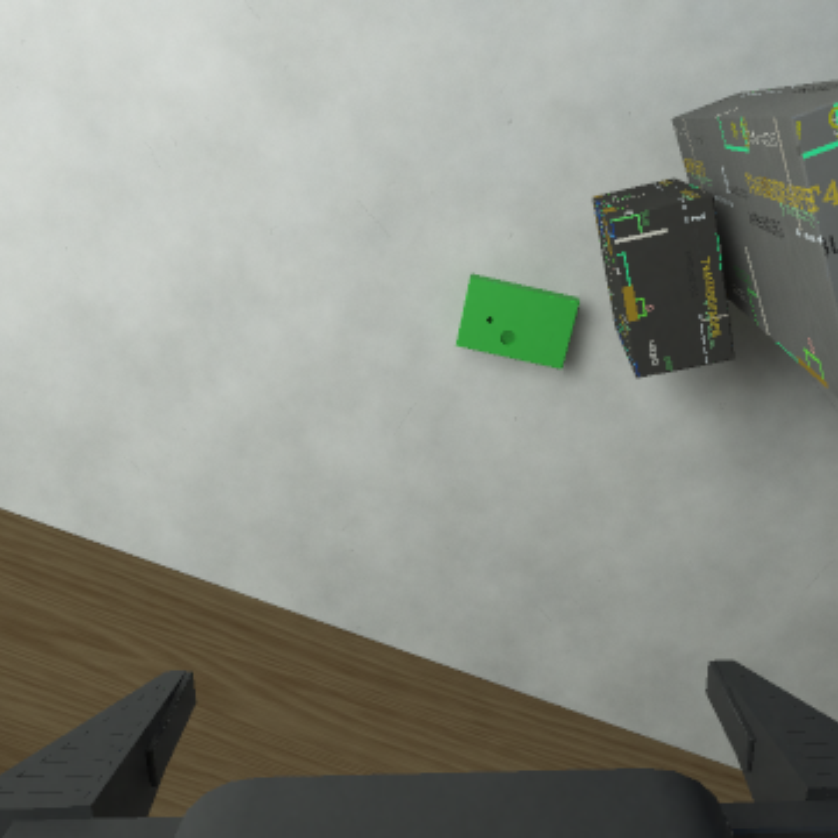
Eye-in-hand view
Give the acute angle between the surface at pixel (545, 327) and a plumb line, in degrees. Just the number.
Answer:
90
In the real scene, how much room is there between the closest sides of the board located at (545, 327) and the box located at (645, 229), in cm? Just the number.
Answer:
2
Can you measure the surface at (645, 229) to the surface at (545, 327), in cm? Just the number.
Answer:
12
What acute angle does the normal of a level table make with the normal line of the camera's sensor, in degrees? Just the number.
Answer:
22
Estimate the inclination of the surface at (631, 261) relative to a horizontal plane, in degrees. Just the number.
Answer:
1
